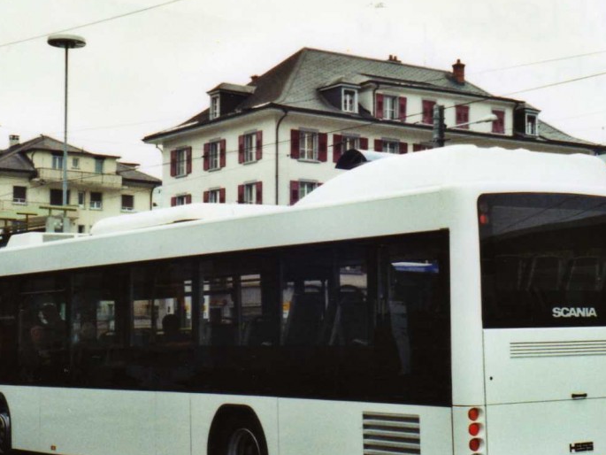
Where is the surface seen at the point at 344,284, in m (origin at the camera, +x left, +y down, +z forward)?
(-0.36, 0.50, 9.97)

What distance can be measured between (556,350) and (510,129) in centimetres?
6838

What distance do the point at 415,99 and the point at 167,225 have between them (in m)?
59.9

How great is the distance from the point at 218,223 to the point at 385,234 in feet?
8.54

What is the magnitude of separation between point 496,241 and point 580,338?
45.7 inches

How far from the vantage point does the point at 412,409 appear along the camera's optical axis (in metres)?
9.13

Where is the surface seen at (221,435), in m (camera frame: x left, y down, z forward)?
(0.82, 2.08, 11.49)

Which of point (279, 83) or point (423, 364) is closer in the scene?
point (423, 364)

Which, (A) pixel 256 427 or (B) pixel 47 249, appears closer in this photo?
(A) pixel 256 427

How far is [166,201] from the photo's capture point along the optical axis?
7354 centimetres

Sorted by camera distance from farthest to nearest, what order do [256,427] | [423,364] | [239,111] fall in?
[239,111] → [256,427] → [423,364]

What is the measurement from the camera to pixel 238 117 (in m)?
67.0

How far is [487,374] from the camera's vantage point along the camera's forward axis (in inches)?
349

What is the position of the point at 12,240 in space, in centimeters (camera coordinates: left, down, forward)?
(399, 18, 1577)

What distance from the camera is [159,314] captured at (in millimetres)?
12336

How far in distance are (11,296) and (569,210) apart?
27.2ft

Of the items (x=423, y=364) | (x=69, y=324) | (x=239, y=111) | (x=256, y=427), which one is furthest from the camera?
(x=239, y=111)

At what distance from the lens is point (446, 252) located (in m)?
9.00

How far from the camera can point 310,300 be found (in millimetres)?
10354

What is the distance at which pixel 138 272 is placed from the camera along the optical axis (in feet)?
42.0

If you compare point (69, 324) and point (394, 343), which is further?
point (69, 324)

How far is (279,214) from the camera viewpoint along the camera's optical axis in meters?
10.9

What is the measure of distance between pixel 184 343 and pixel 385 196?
3.29 m
